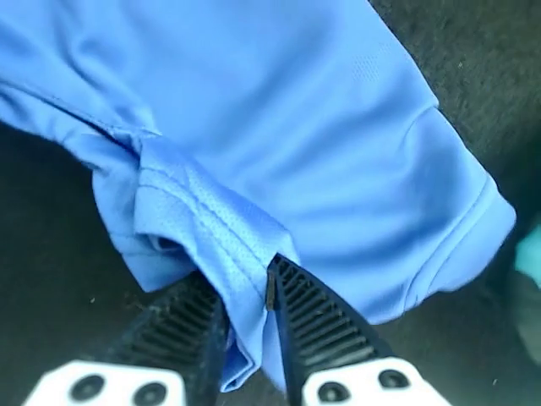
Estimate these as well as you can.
As far as I can tell, the blue shirt at pixel 279,127 is 15.6 cm from the camera.
The vector from the blue shirt at pixel 279,127 to the spot at 452,350 has a length of 15.9 cm.
Of the spot at 399,371 and the spot at 344,90, the one farther from the camera is the spot at 344,90.
The 3D distance between the spot at 407,281 and the spot at 39,228 comes to 16.4 cm.
Seen from the camera, the spot at 452,350 lies at a depth of 21.2 cm.
